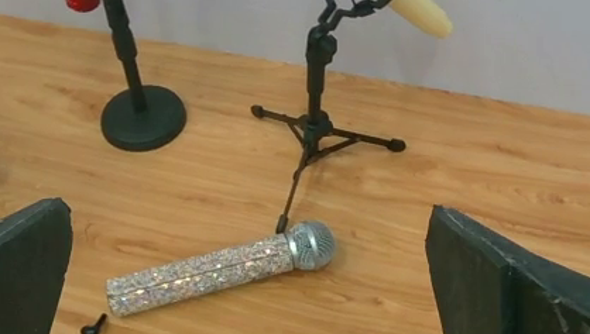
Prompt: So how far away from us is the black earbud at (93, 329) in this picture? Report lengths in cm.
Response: 58.7 centimetres.

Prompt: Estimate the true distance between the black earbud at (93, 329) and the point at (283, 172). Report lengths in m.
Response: 0.276 metres.

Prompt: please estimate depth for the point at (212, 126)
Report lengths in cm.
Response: 77.9 centimetres.

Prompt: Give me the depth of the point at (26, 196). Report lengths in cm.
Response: 70.5 centimetres.

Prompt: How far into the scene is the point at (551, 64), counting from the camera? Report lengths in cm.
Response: 75.9 centimetres.

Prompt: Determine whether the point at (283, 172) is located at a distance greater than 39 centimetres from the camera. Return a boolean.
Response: True

